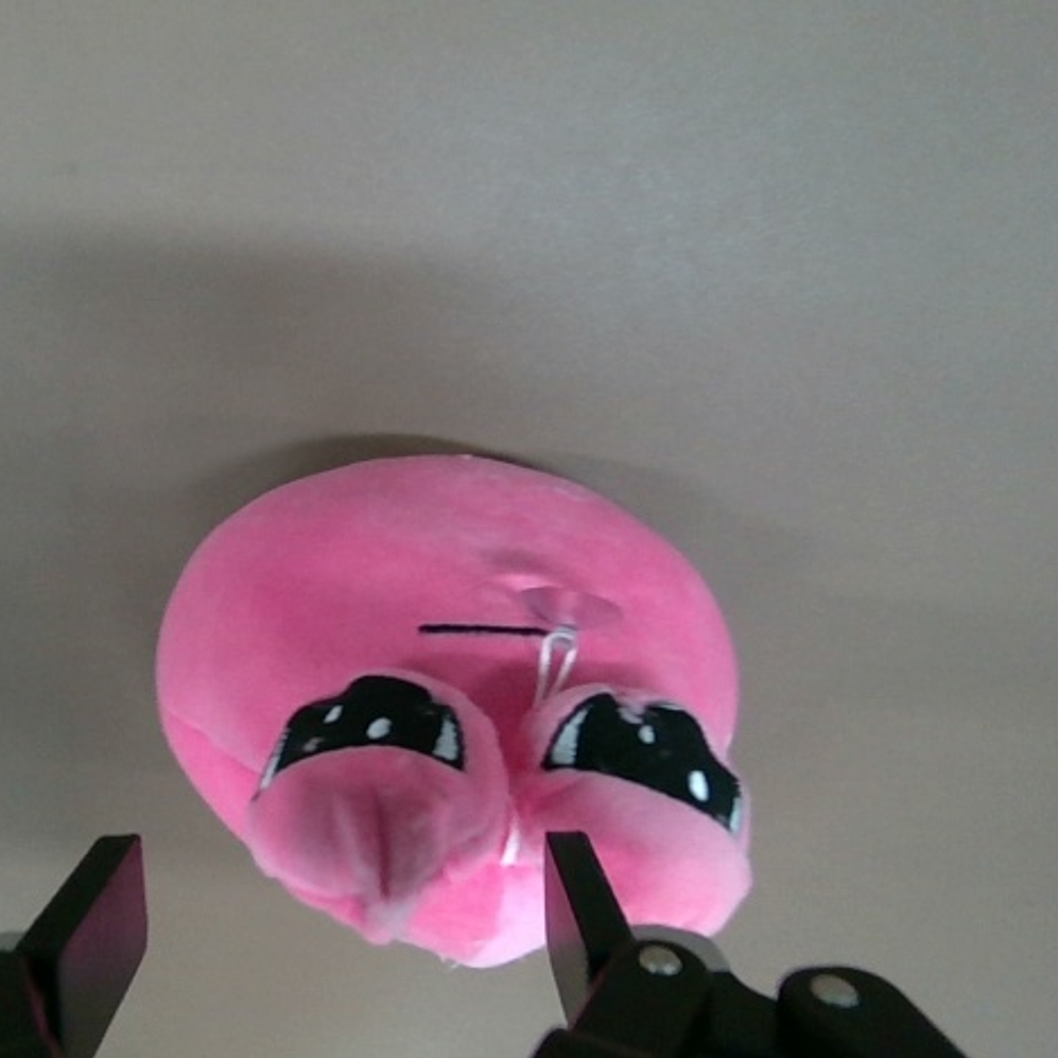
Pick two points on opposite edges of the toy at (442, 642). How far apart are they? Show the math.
Actual size ~ 14.7 cm
Endpoints: (426, 457), (472, 964)
Size in pixels = sqrt((472 - 426)**2 + (964 - 457)**2) = 509 px
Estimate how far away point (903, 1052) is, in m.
0.091
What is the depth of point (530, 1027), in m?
0.427
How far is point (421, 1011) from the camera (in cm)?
42.7
